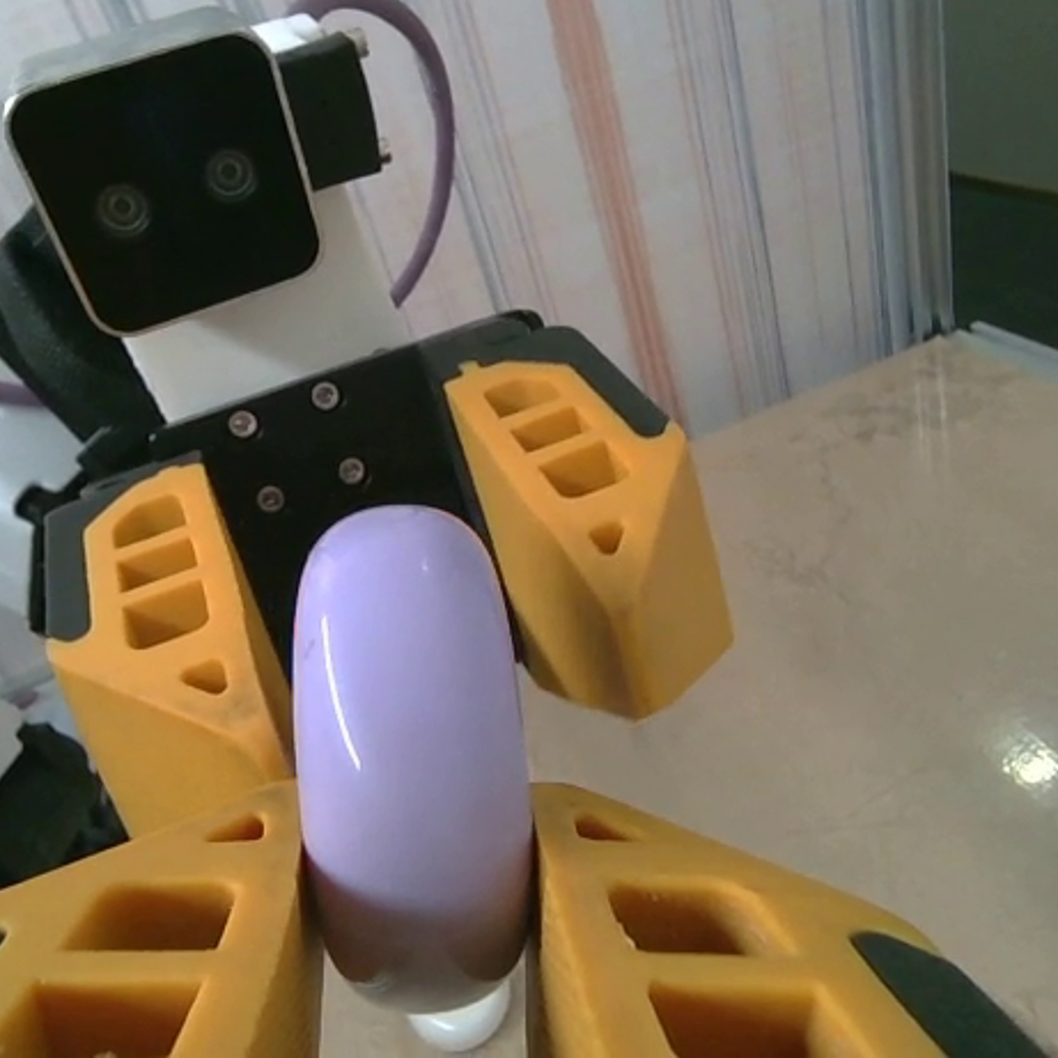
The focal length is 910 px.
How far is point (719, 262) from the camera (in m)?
0.775
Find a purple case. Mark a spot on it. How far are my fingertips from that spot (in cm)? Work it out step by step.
Where the fingertips would meet: at (428, 827), depth ≈ 9.4 cm
Purple case: at (382, 714), depth ≈ 7.3 cm
Forward = object depth - fingertip depth = 7.3 - 9.4 = -2.1 cm
Right of the fingertips ≈ -0.4 cm
Down from the fingertips ≈ -1.7 cm
Distance = √(forward² + right² + down²) = √((-2.1)² + (-0.4)² + (-1.7)²) = 2.7 cm
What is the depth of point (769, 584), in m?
0.592
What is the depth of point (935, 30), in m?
0.692
